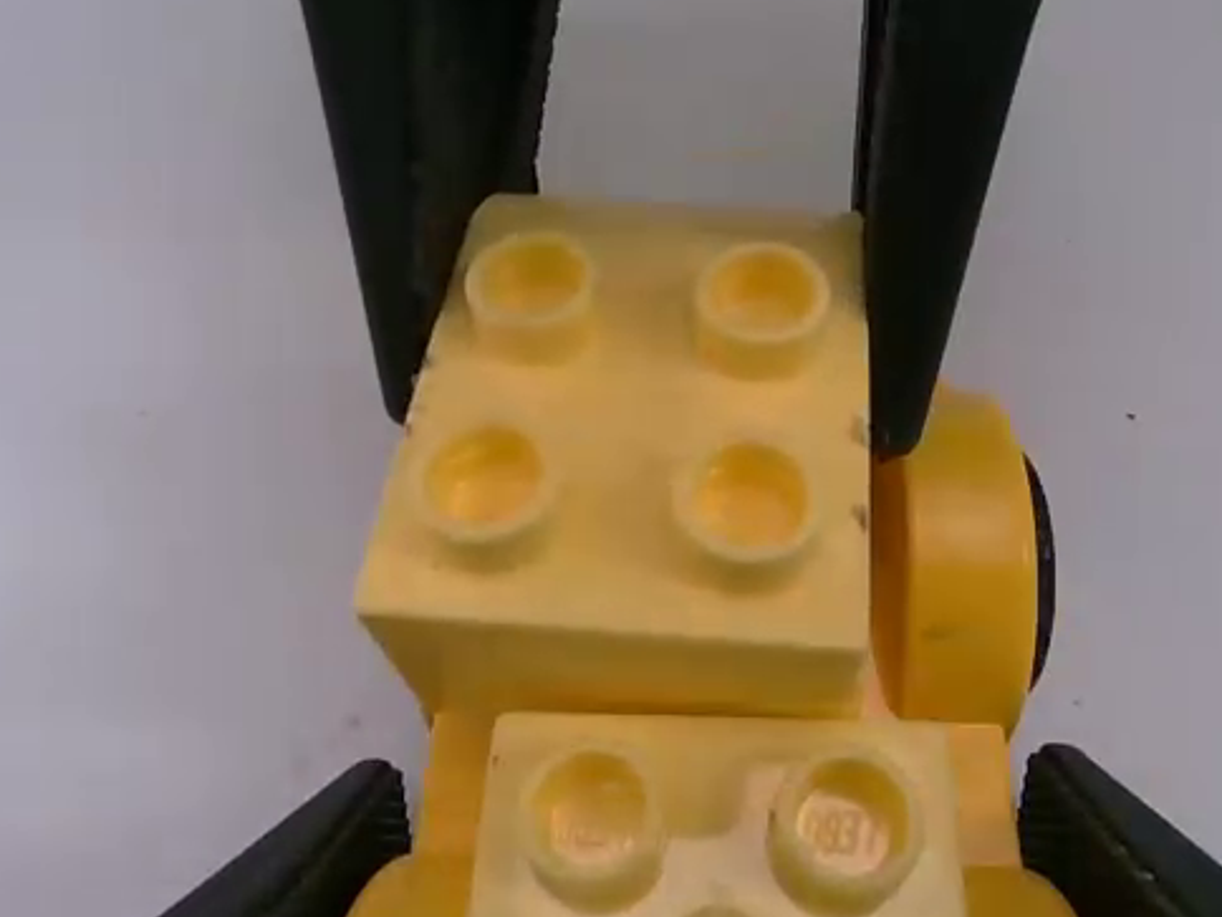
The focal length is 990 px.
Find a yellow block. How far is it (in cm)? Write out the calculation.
Pixel: (725, 852)
Edge pixels: (473, 881), (963, 881)
Span in the image = 963 - 473 = 490 px
Real span: about 3.2 cm
Depth = focal length * real span / span in the image = 990 * 3.2 / 490 = 6.5 cm
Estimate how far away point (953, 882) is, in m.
0.063
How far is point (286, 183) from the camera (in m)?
0.156
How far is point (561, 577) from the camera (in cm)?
6.5
